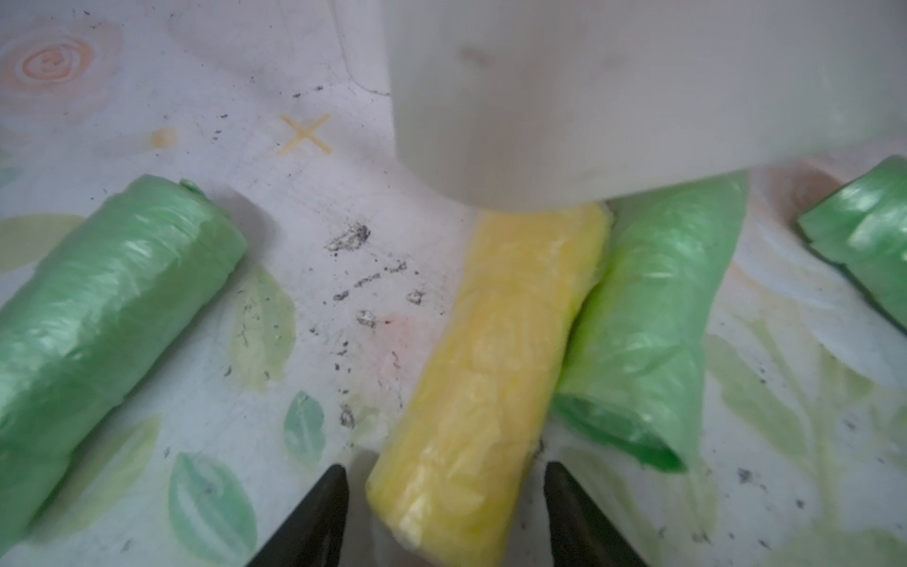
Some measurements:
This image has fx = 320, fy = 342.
To reach the yellow roll near (442, 487), the green trash bag roll near (628, 398) would have to move horizontally in the image, toward the left.
Vertical direction in the photo, the green trash bag roll near (628, 398) to the yellow roll near (442, 487): down.
